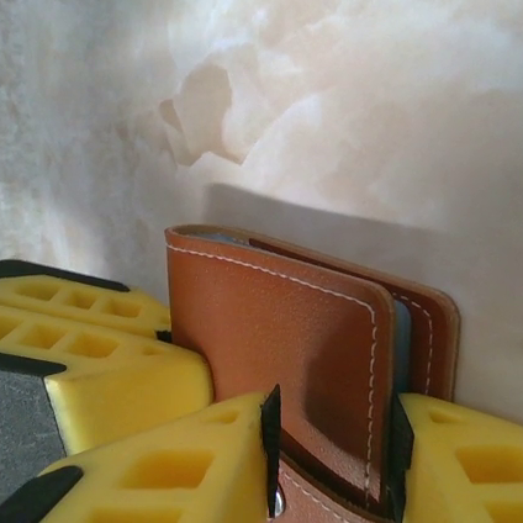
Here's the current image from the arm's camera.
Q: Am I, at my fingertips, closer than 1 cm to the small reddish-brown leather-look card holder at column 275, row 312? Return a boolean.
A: False
